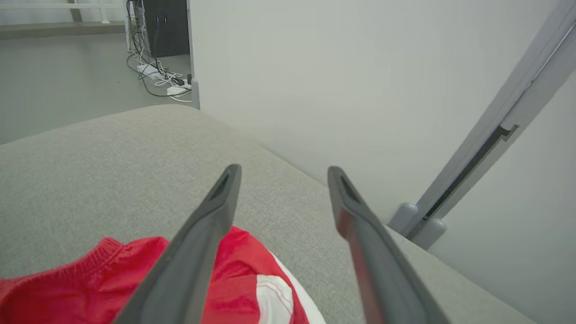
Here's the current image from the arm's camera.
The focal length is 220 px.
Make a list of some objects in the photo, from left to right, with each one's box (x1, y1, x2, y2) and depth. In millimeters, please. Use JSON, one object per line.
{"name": "red and white garment", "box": [0, 227, 324, 324], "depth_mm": 180}
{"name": "white power strip", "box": [137, 64, 162, 80], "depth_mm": 1513}
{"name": "white power strip", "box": [166, 86, 189, 97], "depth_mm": 1344}

